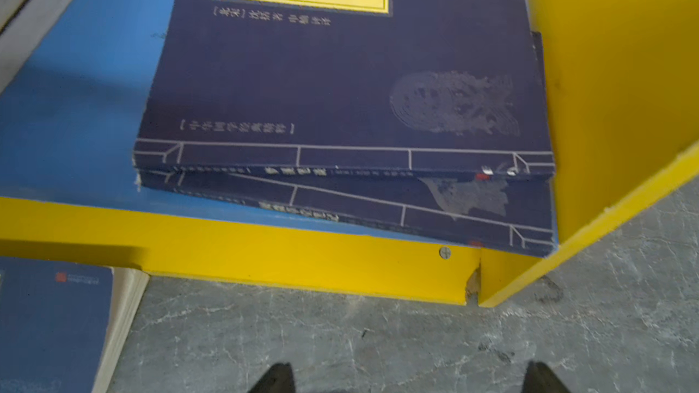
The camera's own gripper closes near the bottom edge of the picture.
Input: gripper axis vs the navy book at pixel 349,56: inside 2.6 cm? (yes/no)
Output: No
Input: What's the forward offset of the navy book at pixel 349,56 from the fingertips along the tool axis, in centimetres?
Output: 12.2 cm
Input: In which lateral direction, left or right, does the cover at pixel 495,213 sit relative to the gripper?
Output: Right
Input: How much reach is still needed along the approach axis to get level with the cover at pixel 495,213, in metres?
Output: 0.080 m
